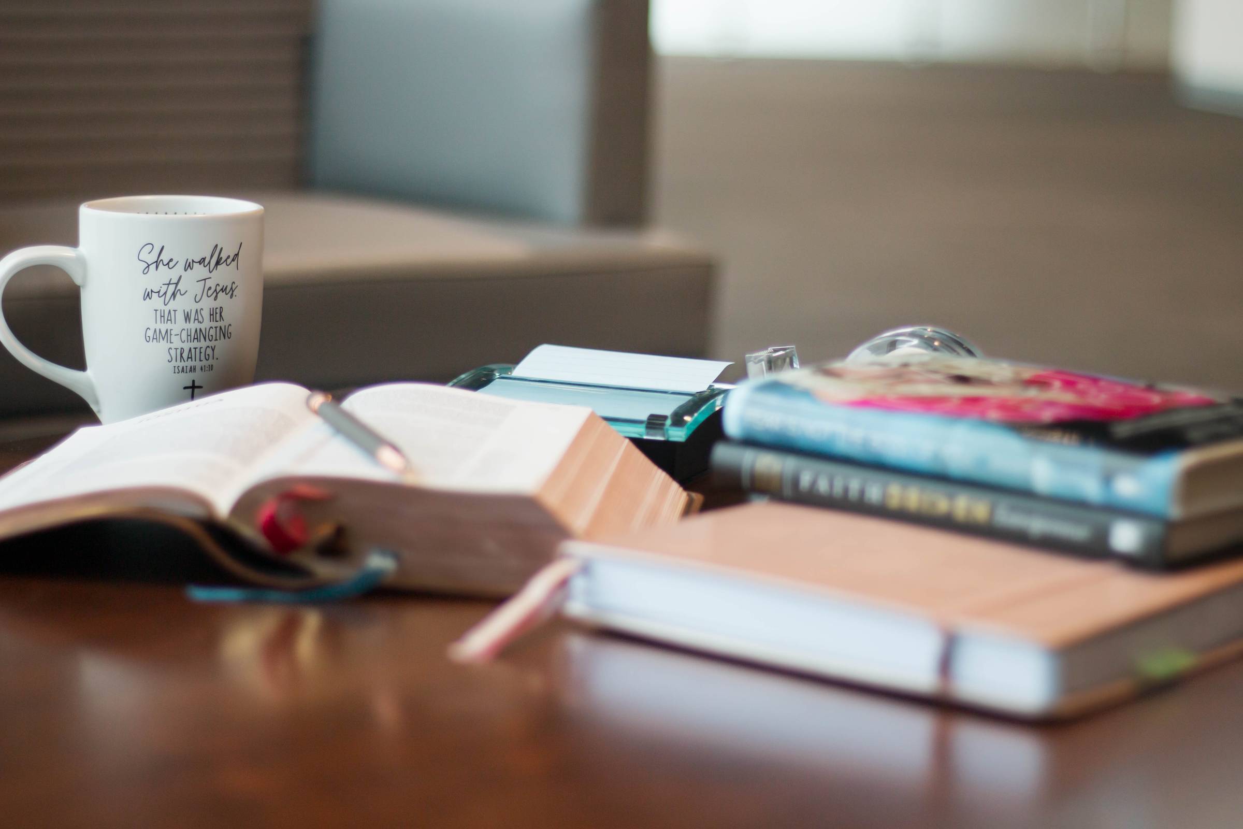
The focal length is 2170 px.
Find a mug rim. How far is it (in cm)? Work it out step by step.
Pixel: (148, 199)
Edge pixels: (78, 205), (262, 208)
Span in the image = sqrt((262 - 78)^2 + (208 - 205)^2) = 184 px
Actual span: about 9.0 cm
Distance = focal length * actual span / span in the image = 2170 * 9.0 / 184 = 106.1 cm
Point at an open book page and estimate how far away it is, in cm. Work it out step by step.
Pixel: (440, 440)
Edge pixels: (256, 470), (577, 432)
Span in the image = sqrt((577 - 256)^2 + (470 - 432)^2) = 323 px
Actual span: about 13.2 cm
Distance = focal length * actual span / span in the image = 2170 * 13.2 / 323 = 88.7 cm
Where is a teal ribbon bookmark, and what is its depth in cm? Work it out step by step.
Pixel: (315, 594)
Edge pixels: (190, 597), (394, 569)
Span in the image = sqrt((394 - 190)^2 + (597 - 569)^2) = 206 px
Actual span: about 7.9 cm
Distance = focal length * actual span / span in the image = 2170 * 7.9 / 206 = 83.2 cm
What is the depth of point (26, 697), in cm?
76.3
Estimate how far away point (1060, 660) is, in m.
0.73
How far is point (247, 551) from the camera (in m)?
0.86
